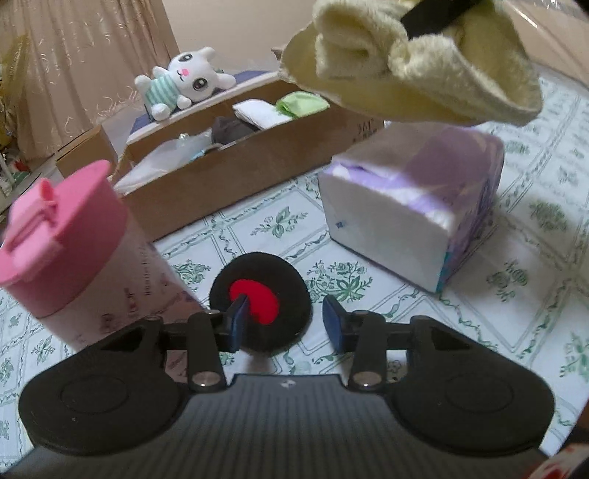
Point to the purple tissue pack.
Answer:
(412, 206)

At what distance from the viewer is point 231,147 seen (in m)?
0.251

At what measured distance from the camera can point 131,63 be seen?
1.467 meters

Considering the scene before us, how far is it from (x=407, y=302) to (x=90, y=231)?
177 mm

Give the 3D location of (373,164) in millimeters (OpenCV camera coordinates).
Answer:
(52, -42, 158)

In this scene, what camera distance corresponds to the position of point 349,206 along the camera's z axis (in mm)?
172

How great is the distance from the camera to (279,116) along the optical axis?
30.8 centimetres

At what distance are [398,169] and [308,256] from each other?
0.097m

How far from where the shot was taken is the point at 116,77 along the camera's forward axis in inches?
57.85

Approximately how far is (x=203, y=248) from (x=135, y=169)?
13.2cm

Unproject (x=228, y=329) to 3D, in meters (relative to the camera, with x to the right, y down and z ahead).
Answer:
(-0.023, 0.038, 0.101)

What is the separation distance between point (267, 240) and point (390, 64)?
171 mm

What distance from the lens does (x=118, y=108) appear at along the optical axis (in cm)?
160.2

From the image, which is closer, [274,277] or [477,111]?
[477,111]

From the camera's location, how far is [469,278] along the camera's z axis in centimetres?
15.7

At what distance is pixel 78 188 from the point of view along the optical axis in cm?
9.6

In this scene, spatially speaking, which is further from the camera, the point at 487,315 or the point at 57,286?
the point at 487,315

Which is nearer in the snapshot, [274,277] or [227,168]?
[274,277]
